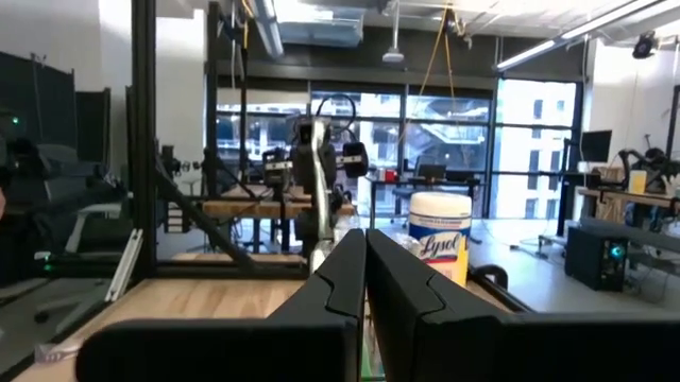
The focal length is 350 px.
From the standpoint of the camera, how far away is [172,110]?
3.58m

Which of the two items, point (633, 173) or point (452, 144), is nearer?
point (633, 173)

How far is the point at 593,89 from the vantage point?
15.277 feet

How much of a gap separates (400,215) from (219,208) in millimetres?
3305

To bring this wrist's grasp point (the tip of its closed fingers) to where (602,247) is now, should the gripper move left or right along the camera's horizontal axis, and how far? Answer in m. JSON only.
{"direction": "right", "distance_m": 2.192}

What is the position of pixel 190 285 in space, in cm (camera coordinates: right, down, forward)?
(-29.5, 19.8, 69.4)

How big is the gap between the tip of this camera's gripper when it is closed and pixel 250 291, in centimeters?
62.9

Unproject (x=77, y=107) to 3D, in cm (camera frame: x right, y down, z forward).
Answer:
(-244.3, -75.1, 321.9)

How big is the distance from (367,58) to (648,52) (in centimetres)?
373.5

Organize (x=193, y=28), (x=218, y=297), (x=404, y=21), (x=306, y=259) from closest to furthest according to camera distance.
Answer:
(x=218, y=297)
(x=306, y=259)
(x=193, y=28)
(x=404, y=21)

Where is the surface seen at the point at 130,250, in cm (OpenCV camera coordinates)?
(-41.4, 12.6, 68.7)

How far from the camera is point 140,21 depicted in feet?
2.23

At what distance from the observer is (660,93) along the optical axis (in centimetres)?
465.3

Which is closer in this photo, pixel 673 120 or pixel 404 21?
pixel 673 120

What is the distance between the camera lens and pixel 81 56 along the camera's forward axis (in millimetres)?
3246

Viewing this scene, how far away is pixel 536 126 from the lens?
4874 millimetres

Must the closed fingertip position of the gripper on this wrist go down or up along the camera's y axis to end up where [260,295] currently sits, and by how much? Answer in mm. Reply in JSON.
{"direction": "down", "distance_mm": 189}

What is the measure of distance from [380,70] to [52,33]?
3.52 m

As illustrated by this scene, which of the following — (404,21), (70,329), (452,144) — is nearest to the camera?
(70,329)

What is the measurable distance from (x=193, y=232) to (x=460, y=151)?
13.206ft

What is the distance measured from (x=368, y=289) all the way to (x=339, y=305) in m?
0.04

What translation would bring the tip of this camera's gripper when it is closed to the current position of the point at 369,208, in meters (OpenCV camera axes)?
(0.411, 0.258, 4.537)

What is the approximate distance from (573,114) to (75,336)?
5.89m

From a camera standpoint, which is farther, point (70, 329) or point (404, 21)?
point (404, 21)

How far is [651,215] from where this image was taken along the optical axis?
10.383ft

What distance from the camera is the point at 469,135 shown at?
191.26 inches

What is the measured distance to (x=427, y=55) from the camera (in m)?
4.69
